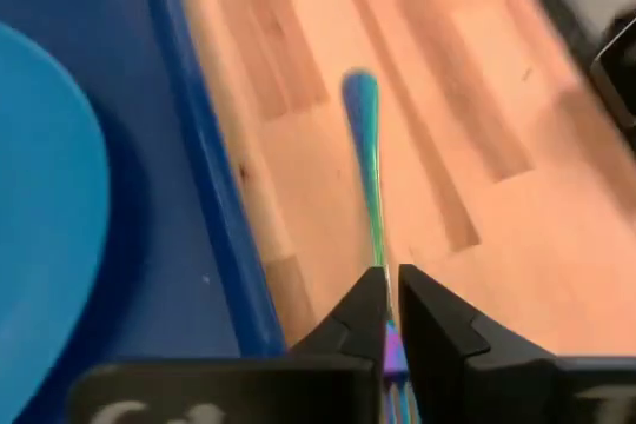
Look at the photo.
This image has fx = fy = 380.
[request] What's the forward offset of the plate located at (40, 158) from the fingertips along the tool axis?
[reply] 80 millimeters
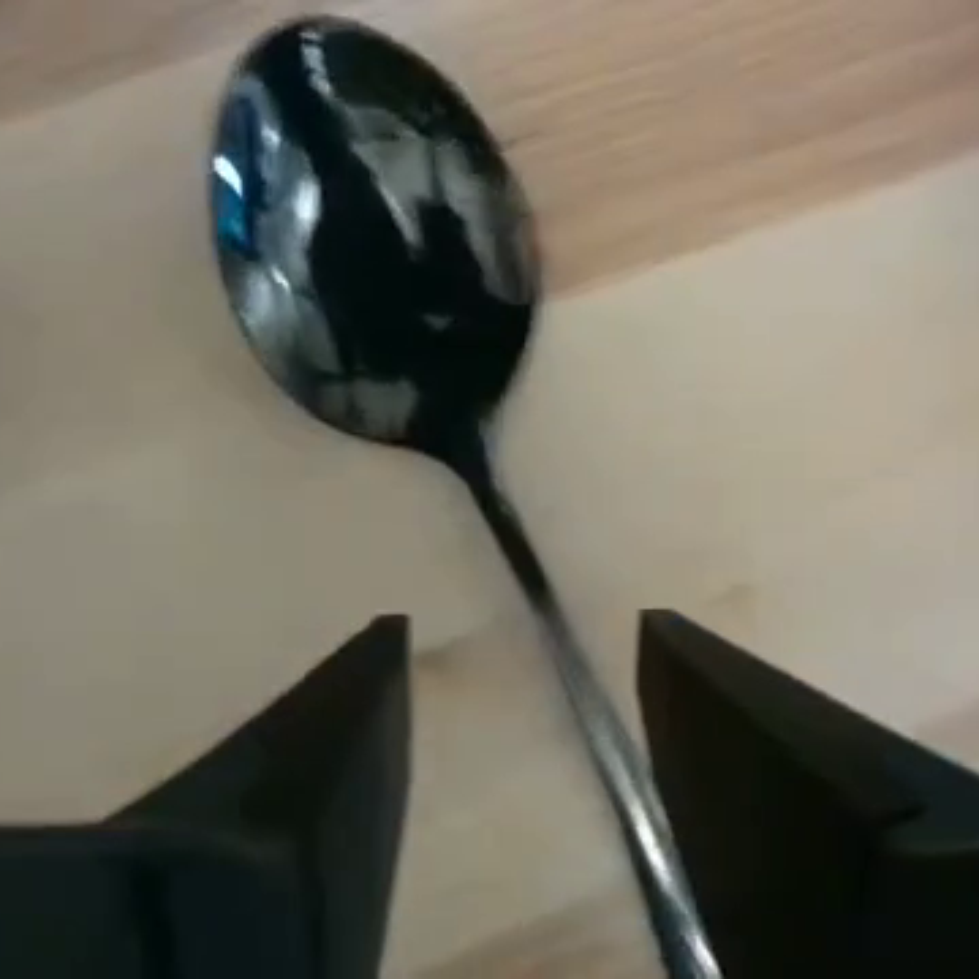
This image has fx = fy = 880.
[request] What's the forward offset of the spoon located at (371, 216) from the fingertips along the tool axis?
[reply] 24 millimeters
